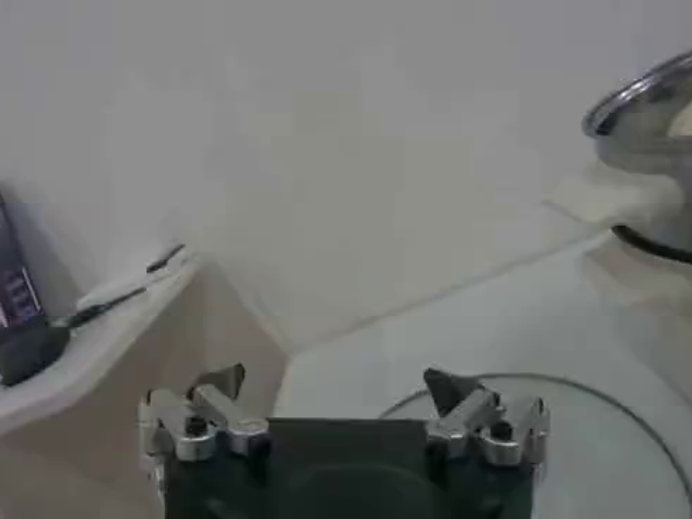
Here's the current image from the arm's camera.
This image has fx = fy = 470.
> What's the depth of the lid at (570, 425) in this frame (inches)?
15.6
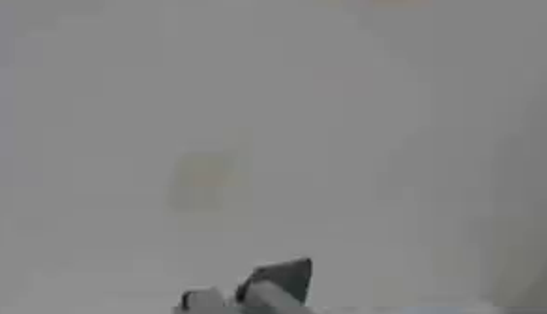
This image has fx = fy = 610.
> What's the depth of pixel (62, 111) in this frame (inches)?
21.8
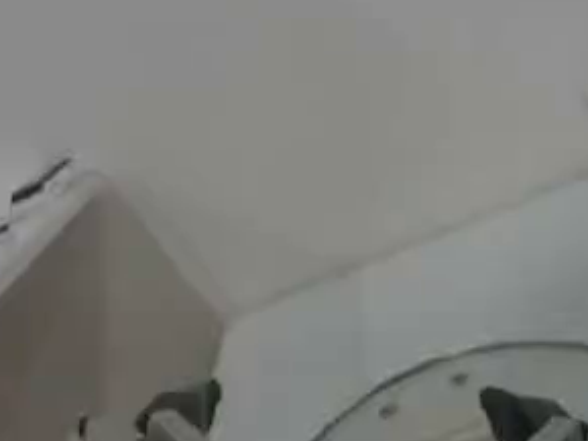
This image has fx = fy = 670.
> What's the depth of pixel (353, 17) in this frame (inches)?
24.5
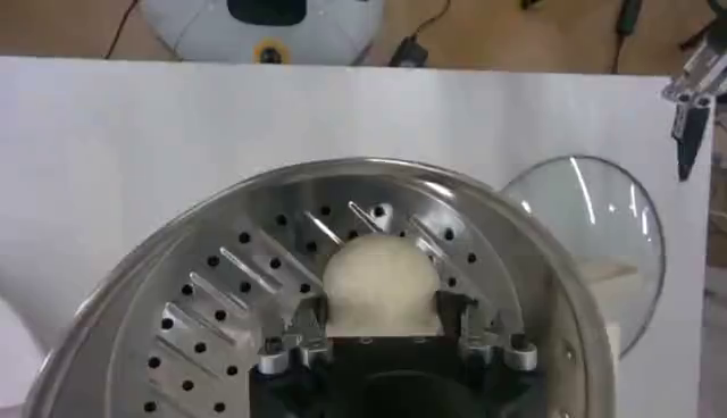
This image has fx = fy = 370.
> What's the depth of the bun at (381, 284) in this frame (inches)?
7.8
